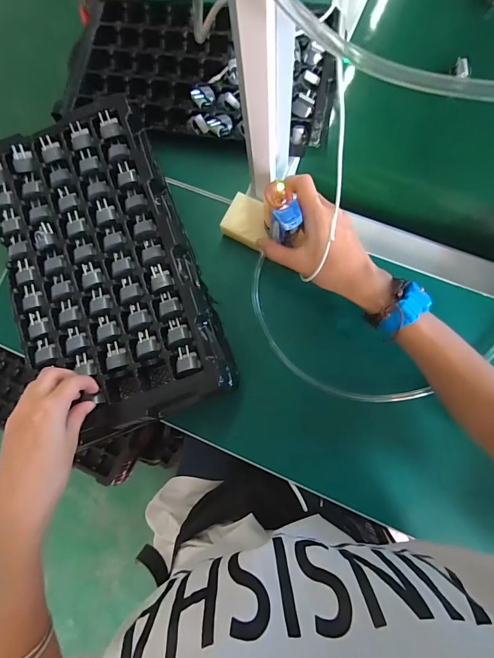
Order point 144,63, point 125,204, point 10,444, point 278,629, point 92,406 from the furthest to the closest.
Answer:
point 144,63
point 125,204
point 92,406
point 10,444
point 278,629

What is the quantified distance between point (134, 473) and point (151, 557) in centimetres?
83.8

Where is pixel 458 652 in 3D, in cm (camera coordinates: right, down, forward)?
(11.1, 17.1, 18.4)

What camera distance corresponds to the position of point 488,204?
0.53 metres

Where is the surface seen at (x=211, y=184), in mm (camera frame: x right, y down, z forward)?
(-59, -235, 585)

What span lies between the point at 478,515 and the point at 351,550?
19.6 cm

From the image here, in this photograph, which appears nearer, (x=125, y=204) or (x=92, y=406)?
(x=92, y=406)

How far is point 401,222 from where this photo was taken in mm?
625

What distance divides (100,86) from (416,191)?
501 mm

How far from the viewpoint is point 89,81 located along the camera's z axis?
0.50 meters

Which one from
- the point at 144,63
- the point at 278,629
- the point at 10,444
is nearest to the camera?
the point at 278,629

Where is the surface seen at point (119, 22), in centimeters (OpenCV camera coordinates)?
(-17.7, -42.3, 49.9)

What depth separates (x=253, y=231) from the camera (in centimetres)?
41.6

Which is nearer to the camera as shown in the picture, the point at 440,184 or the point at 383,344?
the point at 383,344

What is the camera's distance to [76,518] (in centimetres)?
117.5

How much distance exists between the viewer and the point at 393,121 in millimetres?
563

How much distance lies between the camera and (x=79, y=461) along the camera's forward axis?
2.146 ft

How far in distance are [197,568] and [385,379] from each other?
0.29 meters

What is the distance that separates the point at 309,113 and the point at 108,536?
4.387 feet

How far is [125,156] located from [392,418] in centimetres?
43.7

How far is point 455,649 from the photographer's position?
186 mm

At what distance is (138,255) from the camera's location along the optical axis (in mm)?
391

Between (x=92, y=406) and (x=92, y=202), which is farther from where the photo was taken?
(x=92, y=202)
